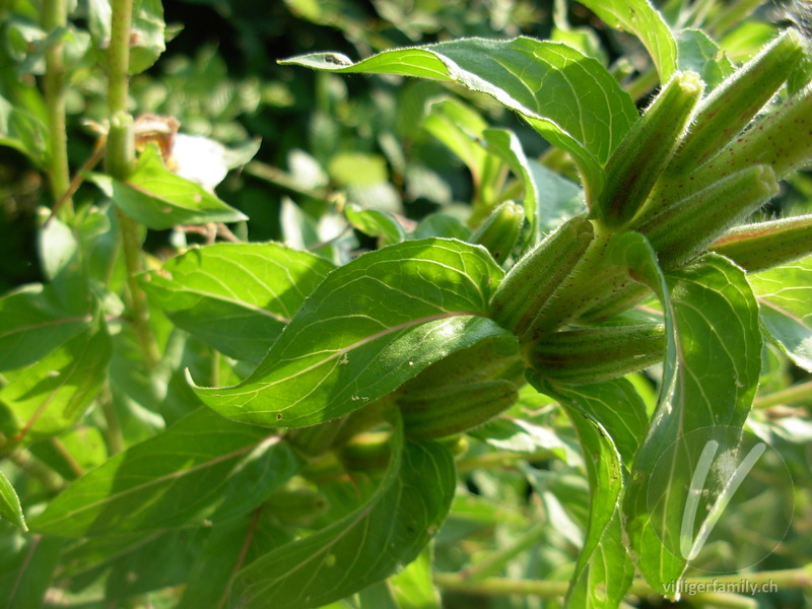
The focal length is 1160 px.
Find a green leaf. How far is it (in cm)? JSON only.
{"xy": [519, 87], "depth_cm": 18.5}
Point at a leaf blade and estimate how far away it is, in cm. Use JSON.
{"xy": [368, 333], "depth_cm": 18.2}
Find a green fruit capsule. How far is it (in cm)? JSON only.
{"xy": [648, 149], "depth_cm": 17.6}
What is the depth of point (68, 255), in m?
0.23
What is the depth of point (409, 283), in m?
0.18
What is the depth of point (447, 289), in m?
0.18
